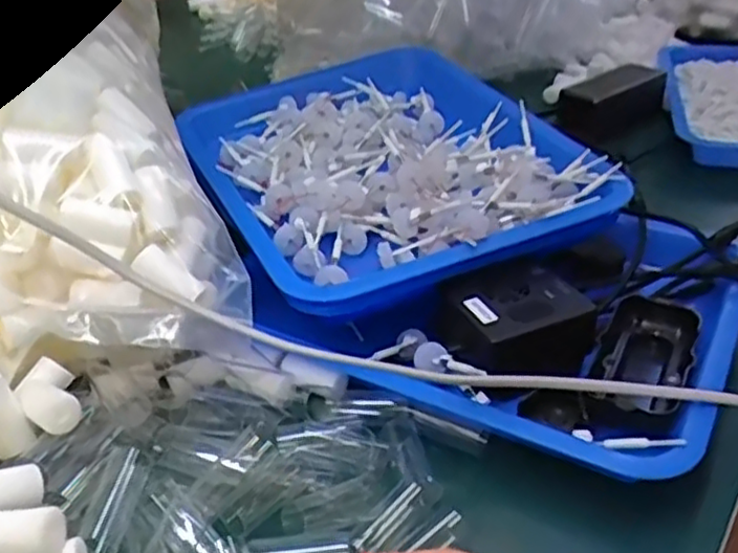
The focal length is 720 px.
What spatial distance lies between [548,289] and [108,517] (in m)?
0.282

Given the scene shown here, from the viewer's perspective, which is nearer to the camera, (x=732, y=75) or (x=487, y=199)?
(x=487, y=199)

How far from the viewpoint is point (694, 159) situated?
71.5 cm

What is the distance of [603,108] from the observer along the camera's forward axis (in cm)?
73.3

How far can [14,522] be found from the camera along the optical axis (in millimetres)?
313

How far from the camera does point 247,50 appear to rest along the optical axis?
1.070 m

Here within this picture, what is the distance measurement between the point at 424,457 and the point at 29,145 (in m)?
0.277

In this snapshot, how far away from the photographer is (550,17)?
2.794 ft

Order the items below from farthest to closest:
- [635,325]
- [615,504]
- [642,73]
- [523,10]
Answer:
[523,10]
[642,73]
[635,325]
[615,504]

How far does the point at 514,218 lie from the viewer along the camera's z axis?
0.465m

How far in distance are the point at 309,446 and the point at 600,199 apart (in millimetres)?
248

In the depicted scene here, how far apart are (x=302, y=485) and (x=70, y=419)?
0.399 feet

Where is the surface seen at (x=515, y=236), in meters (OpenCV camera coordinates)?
(0.090, -0.025, 0.441)

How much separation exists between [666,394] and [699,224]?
16.69 inches

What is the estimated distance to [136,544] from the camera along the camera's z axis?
1.154 feet

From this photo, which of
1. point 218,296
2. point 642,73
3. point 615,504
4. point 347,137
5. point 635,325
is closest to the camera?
point 615,504

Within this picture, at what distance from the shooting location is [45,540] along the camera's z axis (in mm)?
311

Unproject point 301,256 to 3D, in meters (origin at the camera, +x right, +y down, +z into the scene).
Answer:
(-0.044, -0.013, 0.473)

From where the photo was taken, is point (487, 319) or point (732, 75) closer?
point (487, 319)

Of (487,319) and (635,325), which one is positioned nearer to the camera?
(487,319)

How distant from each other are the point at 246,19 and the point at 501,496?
0.908 m

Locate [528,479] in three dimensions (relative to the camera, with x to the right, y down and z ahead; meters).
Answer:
(0.087, 0.110, 0.391)

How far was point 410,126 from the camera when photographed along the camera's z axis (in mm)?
605
